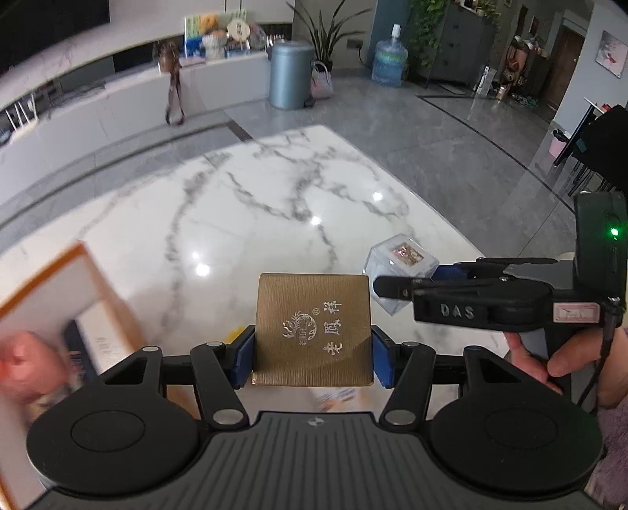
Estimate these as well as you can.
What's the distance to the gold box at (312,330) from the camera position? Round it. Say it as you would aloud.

Fourteen centimetres.

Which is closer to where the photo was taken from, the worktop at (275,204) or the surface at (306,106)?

The worktop at (275,204).

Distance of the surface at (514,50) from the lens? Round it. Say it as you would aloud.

Two hundred seventy-eight centimetres.

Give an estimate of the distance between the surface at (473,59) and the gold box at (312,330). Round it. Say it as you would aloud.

Three hundred eighty-eight centimetres.

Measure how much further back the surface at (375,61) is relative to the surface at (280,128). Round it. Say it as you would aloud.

Sixty-six centimetres.

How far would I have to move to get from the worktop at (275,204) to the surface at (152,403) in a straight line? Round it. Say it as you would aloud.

Forty-one centimetres.

